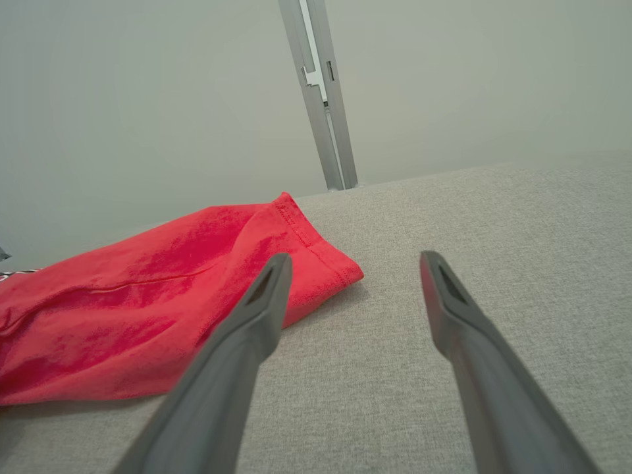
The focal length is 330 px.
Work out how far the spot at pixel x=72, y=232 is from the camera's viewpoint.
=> 0.916 metres
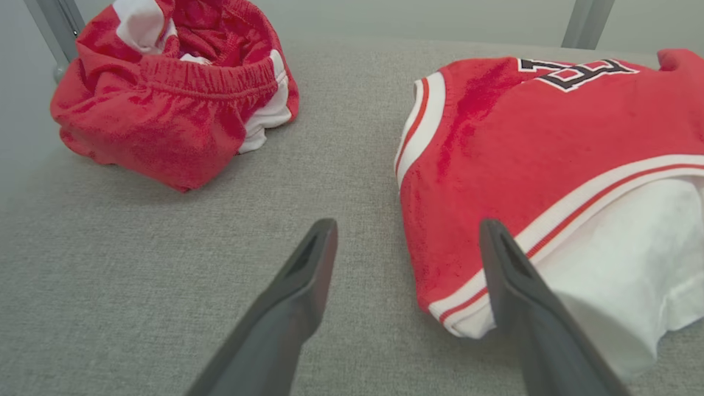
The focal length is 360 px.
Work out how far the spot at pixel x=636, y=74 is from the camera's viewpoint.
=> 0.193 metres
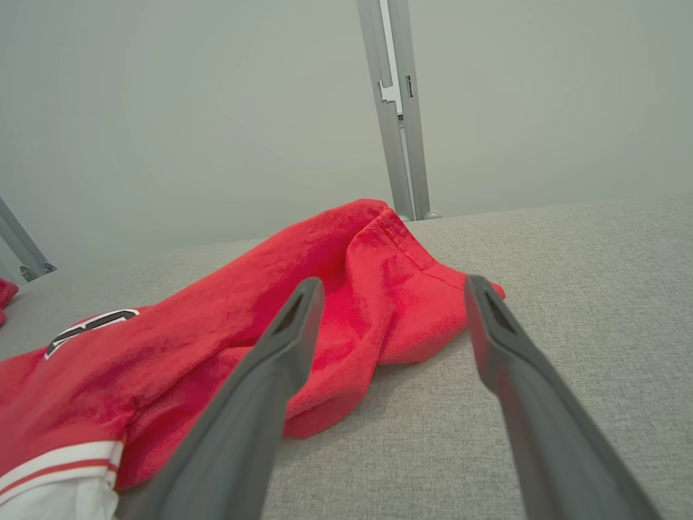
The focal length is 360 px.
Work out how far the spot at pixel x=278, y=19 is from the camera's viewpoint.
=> 0.609 metres
